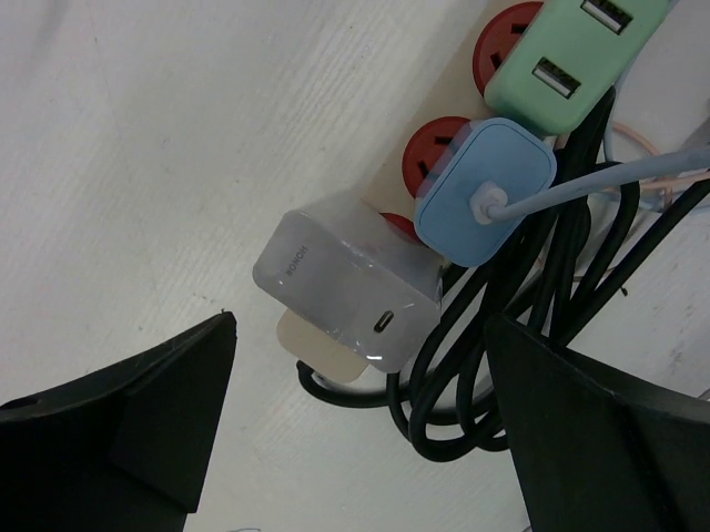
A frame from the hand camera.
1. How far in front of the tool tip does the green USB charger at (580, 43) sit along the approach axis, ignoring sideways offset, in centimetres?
In the gripper's forward direction, the gap from the tips to the green USB charger at (580, 43) measures 3.2 cm.
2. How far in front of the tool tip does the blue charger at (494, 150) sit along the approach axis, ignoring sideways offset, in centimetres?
In the gripper's forward direction, the gap from the tips to the blue charger at (494, 150) measures 2.3 cm.
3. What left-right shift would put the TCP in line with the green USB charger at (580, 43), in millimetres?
For the fingers to line up with the green USB charger at (580, 43), the hand should shift 56 mm to the right.
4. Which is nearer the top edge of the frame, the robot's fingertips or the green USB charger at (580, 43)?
The green USB charger at (580, 43) is closer to the top edge than the robot's fingertips.
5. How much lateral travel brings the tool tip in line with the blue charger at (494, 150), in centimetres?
Taken left-right from the claw, the blue charger at (494, 150) is located 3.8 cm to the right.
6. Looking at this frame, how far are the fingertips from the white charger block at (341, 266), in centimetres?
The straight-line distance between the gripper tips and the white charger block at (341, 266) is 3.0 cm.
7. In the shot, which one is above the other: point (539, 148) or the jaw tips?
Point (539, 148) appears above the jaw tips in the shot.
